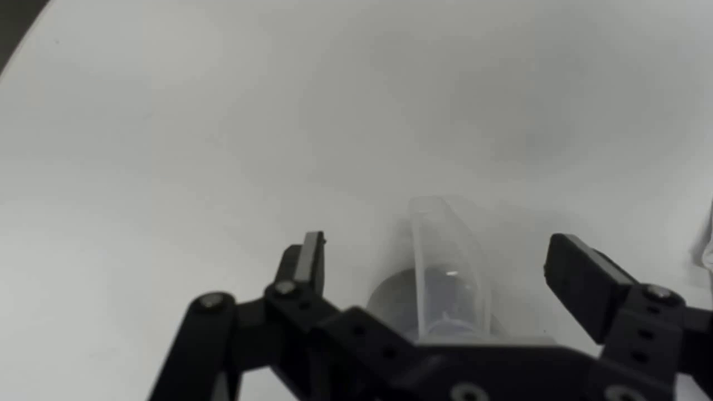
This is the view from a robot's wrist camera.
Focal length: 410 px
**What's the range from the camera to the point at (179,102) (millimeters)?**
212 millimeters or so.

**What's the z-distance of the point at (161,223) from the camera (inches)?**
Depth: 9.1 inches.

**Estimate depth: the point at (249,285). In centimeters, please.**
Around 24.3 centimeters.

